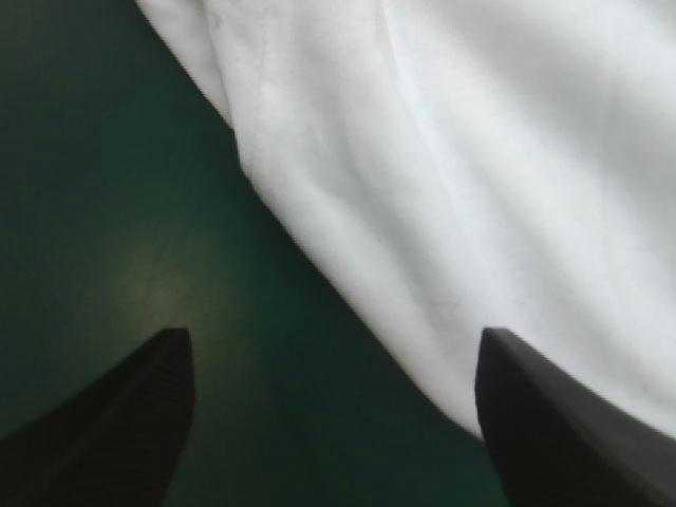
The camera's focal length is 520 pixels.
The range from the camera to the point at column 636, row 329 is 16.8 cm.
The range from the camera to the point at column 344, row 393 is 17.5 cm.
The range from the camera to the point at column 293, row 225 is 16.1 cm.
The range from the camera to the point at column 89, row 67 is 16.5 cm.
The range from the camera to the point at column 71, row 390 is 17.8 cm.
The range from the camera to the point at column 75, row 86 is 16.5 cm.
